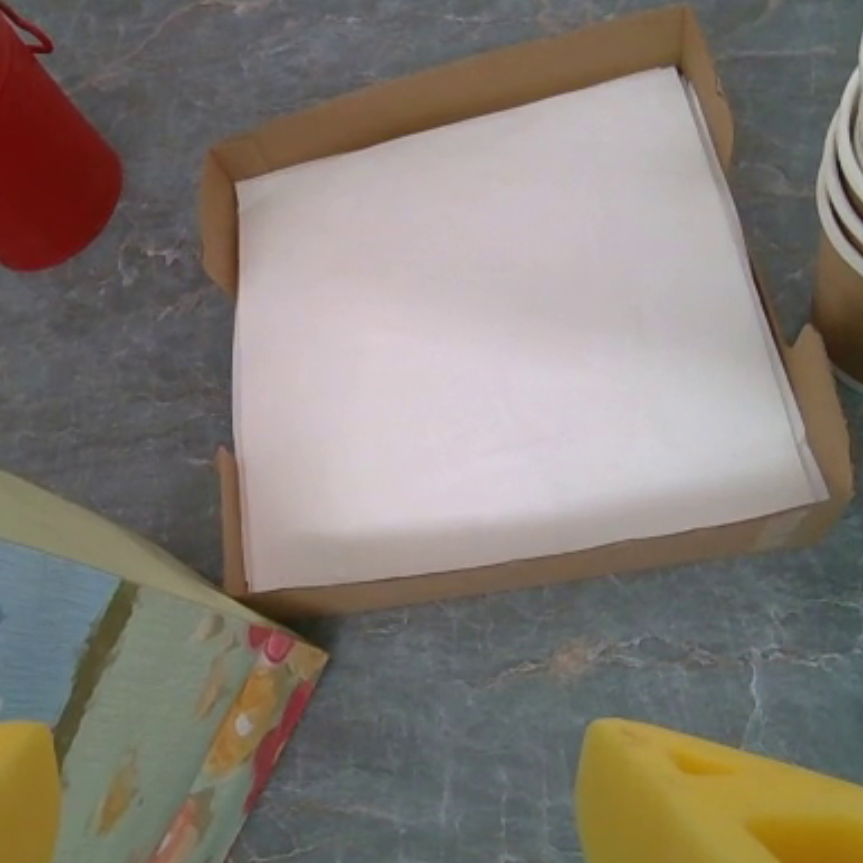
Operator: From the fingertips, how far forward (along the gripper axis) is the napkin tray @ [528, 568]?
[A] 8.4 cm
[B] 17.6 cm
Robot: B
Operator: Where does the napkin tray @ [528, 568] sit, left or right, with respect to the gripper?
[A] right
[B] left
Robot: A
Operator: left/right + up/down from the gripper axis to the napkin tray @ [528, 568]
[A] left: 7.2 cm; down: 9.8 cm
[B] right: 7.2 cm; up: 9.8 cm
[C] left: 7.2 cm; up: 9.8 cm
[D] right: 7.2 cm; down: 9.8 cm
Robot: D
